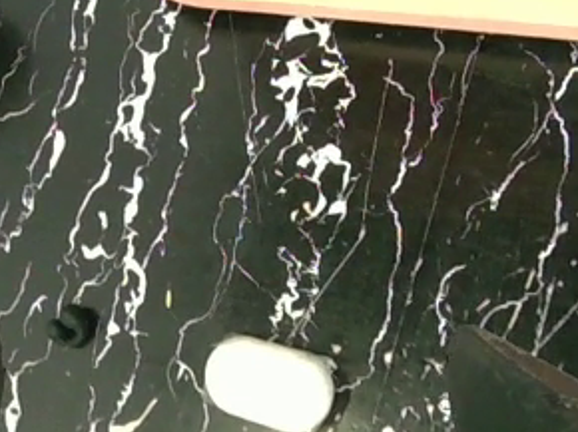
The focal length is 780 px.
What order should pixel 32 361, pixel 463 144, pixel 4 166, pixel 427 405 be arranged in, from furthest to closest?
pixel 4 166 → pixel 32 361 → pixel 463 144 → pixel 427 405

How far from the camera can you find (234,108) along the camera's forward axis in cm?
45.3

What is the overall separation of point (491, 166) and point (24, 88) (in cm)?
30.9

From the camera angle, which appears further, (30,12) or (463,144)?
(30,12)

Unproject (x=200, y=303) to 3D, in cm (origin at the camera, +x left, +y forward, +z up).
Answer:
(4.9, 42.9, -4.9)

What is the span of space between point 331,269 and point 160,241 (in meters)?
0.105

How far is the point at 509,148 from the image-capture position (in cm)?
39.1

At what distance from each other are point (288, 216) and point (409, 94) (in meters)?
0.090

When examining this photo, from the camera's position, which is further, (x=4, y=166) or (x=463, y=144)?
(x=4, y=166)

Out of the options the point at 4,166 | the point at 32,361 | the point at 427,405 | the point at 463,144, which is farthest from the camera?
the point at 4,166

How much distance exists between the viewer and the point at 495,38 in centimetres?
40.8

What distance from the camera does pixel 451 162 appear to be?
0.400 meters

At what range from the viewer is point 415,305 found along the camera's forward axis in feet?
1.271

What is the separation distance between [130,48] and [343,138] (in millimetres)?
160

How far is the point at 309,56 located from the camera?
0.444m

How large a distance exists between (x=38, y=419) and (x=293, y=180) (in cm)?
20.5

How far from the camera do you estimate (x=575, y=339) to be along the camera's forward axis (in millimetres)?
358

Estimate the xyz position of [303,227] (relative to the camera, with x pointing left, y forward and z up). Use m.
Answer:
(-0.007, 0.419, -0.007)

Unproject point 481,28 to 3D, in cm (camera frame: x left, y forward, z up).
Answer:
(-9.4, 39.5, 9.2)

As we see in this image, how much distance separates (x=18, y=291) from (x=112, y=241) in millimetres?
73

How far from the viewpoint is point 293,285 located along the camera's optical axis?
41.2cm

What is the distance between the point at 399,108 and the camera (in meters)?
0.417

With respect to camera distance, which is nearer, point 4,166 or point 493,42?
point 493,42
